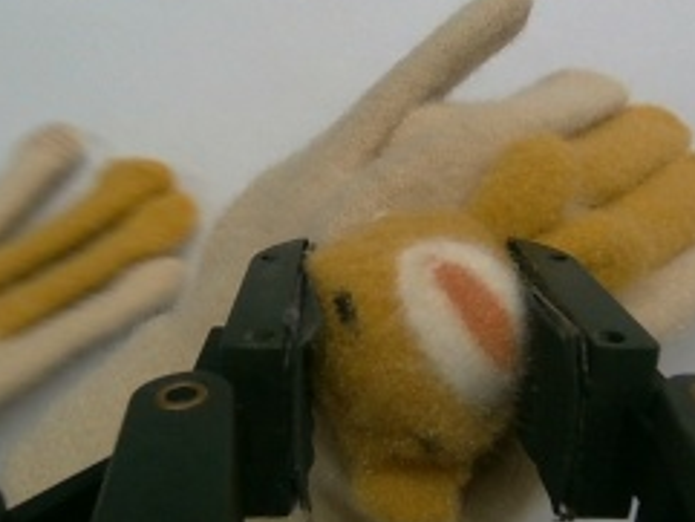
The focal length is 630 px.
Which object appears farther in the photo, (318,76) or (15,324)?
(318,76)

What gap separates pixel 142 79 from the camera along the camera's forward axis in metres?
0.236

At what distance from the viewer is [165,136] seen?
22.0cm

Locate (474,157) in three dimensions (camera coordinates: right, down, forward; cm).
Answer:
(2.5, -2.1, 12.5)

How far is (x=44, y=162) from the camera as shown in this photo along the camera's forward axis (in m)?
0.205

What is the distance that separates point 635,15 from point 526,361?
8.39 inches

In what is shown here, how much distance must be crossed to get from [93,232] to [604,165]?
0.143 m

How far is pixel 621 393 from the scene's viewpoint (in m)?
0.073

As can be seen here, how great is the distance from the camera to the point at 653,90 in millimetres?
223

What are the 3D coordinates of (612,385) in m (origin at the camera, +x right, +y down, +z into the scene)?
(0.031, 0.014, 0.072)

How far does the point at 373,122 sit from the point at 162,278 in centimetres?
8.5

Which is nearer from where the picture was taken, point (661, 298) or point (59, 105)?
point (661, 298)

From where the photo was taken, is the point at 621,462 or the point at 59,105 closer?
the point at 621,462

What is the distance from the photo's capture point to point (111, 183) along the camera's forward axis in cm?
19.6

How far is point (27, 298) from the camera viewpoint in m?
0.173

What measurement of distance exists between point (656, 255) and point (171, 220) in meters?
0.134

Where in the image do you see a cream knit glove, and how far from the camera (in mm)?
[422,183], 120 mm

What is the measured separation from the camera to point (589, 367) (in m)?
0.073
